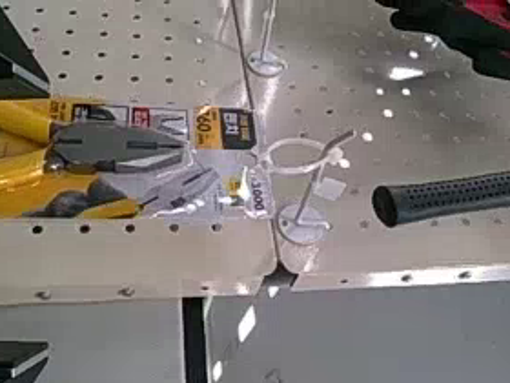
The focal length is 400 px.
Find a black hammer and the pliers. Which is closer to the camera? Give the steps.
Black hammer: pixel (481, 192), depth ≈ 22.0 cm
Pliers: pixel (44, 155), depth ≈ 17.7 cm
Compare the depths: 17.7 < 22.0
Closer to the camera: pliers
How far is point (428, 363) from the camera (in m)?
0.788
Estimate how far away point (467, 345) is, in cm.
82.1
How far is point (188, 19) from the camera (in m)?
0.387
